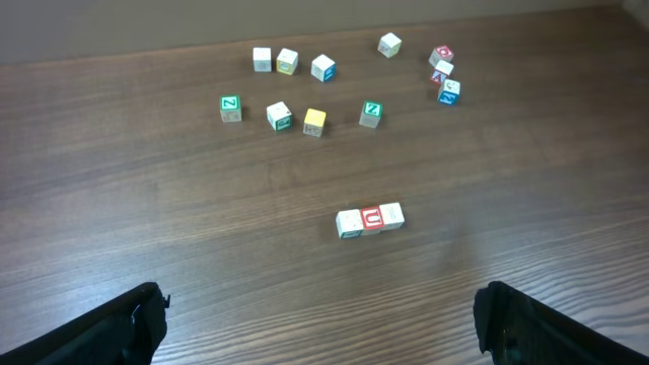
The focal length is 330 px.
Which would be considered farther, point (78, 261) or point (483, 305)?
point (78, 261)

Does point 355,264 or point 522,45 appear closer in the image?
point 355,264

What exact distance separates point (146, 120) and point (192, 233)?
0.710ft

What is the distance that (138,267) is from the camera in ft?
1.390

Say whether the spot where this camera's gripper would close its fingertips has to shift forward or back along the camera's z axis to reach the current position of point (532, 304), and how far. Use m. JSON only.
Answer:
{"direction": "back", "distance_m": 0.019}

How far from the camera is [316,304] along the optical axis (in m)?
0.424

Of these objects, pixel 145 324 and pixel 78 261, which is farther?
pixel 78 261

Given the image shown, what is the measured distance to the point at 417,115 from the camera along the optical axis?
0.589 m

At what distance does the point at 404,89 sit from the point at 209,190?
1.283 ft

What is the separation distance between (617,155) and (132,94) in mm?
863

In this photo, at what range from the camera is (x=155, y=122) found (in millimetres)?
529

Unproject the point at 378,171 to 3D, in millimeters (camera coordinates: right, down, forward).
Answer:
(86, -19, 526)

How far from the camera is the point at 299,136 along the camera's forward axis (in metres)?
0.543

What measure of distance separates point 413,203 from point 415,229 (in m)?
0.043

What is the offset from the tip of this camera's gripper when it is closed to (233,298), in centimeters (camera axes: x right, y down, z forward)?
(-11.5, 11.3, 32.3)

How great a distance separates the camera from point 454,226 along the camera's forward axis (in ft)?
1.623

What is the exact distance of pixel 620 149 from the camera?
23.59 inches

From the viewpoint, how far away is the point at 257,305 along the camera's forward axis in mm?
417

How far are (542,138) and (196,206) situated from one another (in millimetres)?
602

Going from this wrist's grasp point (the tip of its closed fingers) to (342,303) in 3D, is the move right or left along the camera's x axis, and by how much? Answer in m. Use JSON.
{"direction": "right", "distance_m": 0.024}

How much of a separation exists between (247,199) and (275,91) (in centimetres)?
21.2

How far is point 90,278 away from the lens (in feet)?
1.351

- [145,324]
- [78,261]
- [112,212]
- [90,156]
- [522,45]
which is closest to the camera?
[145,324]

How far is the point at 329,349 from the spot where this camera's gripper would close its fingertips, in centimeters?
35.1

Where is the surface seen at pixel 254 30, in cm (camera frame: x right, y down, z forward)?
(-13.6, -29.3, 62.8)

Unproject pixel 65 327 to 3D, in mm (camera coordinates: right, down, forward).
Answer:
(-52, 29, 66)

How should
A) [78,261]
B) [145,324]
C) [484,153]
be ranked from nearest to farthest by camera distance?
[145,324] < [78,261] < [484,153]
